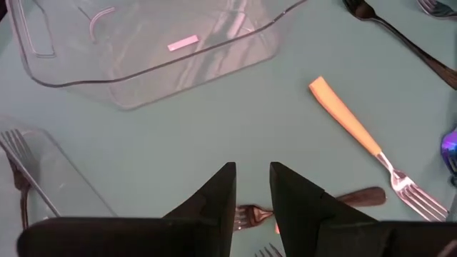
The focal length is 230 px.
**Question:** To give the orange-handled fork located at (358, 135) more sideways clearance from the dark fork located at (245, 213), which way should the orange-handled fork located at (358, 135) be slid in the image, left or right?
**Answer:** right

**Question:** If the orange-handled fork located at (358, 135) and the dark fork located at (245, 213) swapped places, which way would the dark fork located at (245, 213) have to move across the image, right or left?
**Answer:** right

